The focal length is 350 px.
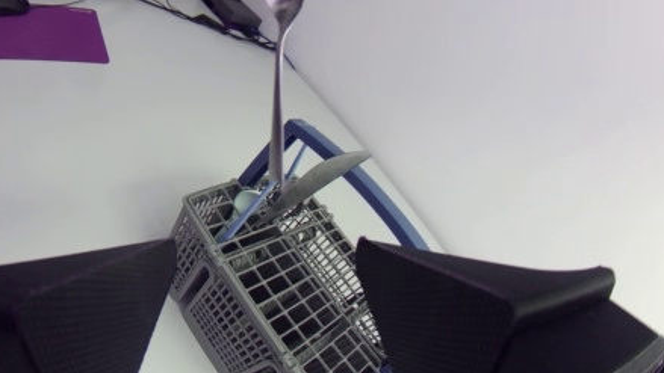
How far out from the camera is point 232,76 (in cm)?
72.2

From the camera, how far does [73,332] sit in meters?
0.05

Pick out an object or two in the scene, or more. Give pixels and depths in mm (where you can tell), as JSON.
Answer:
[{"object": "long silver metal spoon", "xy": [279, 100]}, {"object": "flat dark purple mat", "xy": [27, 32], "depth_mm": 394}, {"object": "blue hoop handle", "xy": [392, 209]}]

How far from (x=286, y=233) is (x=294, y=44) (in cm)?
80.8

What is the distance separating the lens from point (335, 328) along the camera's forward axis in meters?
0.27

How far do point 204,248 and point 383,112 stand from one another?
25.35 inches

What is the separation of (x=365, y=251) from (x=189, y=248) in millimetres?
219

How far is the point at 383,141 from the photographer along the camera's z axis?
0.83m

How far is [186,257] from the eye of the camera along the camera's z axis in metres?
0.28

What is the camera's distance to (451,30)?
682 mm

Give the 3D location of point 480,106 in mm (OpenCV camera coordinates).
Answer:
(322, -161, 675)

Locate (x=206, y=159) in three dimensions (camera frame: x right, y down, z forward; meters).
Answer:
(-0.187, -0.040, 0.489)

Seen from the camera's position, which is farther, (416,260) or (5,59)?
(5,59)

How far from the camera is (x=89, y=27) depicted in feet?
1.70

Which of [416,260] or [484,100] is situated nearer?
[416,260]

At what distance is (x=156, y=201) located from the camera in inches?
15.06

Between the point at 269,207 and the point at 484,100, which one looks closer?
the point at 269,207

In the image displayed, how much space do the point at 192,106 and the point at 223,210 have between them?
1.132 feet
